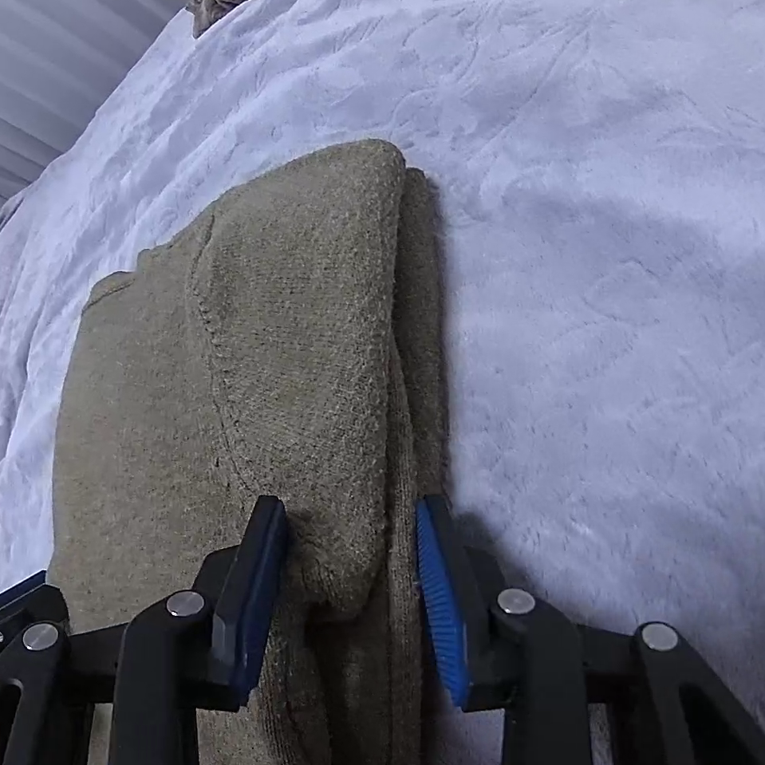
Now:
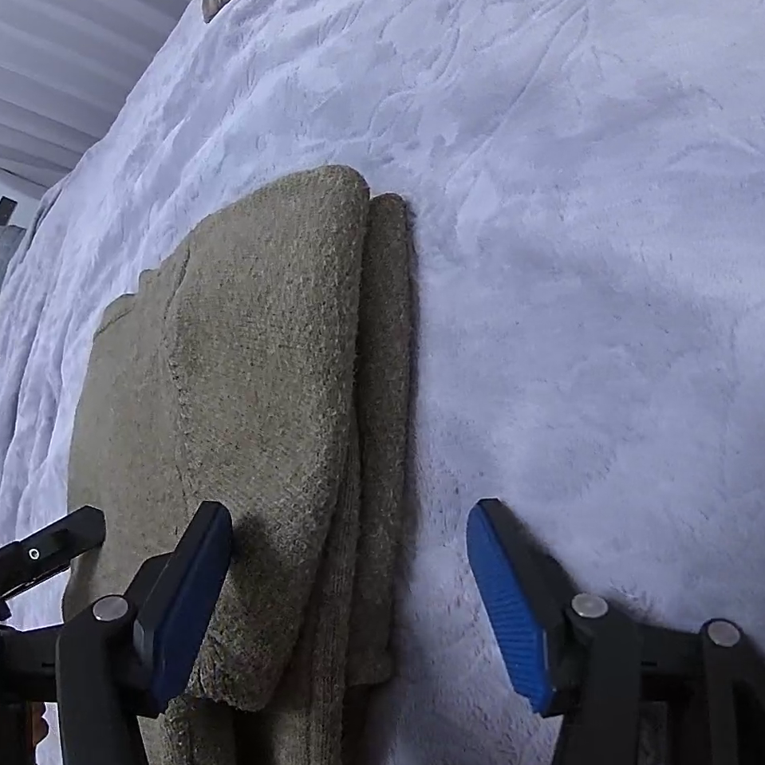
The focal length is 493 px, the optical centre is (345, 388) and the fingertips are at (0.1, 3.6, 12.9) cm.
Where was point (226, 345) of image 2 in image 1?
[267, 280]
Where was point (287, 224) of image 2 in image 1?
[328, 180]
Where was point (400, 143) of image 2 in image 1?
[421, 132]
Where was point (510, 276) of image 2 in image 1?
[533, 222]
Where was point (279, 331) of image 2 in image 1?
[325, 256]
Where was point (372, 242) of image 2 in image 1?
[405, 201]
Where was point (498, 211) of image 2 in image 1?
[519, 177]
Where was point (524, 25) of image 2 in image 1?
[535, 42]
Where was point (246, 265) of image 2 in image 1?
[288, 210]
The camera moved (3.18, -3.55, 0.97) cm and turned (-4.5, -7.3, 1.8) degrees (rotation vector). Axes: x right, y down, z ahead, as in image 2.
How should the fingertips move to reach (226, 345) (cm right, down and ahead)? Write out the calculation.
In image 1: (267, 280)
Lens distortion: small
With the camera's turn undone = (267, 280) rotated by (4.5, 7.3, -1.8) degrees = (326, 242)
Disparity in y = 242 - 345 = -103 px
Pixels from centre = 242 - 388 = -146 px
Depth = (focal length * move down - pixels from centre * move ahead) / disparity = (493 * (-3.55) - (-146) * 0.97) / (-103) = (-1750.15 - (-141.62)) / (-103) = -1608.53 / (-103) = 15.6 cm
Right of the camera = (x - centre x) * depth / focal length = (226 - 345) * 15.6 / 493 = -3.8 cm
Down from the camera = (y - centre y) * depth / focal length = (345 - 388) * 15.6 / 493 = -1.4 cm
Offset = (right, down, depth) - fingertips = (-3.8, -1.4, 15.6) - (0.1, 3.6, 12.9) = (-3.9, -5.0, 2.7) cm
Between the fingers? no
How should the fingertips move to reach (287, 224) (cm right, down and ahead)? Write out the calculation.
In image 1: (328, 180)
Lens distortion: small
With the camera's turn undone = (328, 180) rotated by (4.5, 7.3, -1.8) degrees = (384, 132)
Disparity in x = 384 - 287 = 97 px
Pixels from centre = 384 - 345 = 39 px
Depth = (focal length * move right - pixels from centre * move ahead) / disparity = (493 * 3.18 - 39 * 0.97) / 97 = (1567.74 - 37.83) / 97 = 1529.91 / 97 = 15.8 cm
Right of the camera ≈ -1.9 cm
Down from the camera ≈ -5.5 cm
Offset = (right, down, depth) - fingertips = (-1.9, -5.5, 15.8) - (0.1, 3.6, 12.9) = (-2.0, -9.1, 2.9) cm
Between the fingers? no
